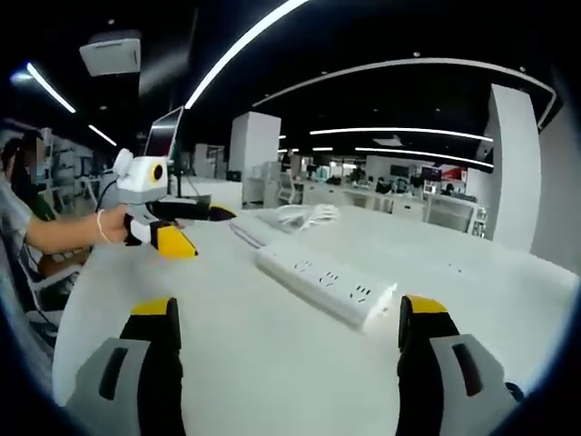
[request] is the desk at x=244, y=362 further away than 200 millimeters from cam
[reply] No
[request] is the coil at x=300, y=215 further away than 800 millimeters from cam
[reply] No
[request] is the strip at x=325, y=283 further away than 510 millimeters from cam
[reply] No
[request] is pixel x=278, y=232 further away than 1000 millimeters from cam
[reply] No
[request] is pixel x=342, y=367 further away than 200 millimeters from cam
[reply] No
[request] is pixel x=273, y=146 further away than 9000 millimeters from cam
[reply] No
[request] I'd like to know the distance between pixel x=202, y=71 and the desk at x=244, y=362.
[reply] 3747 millimeters
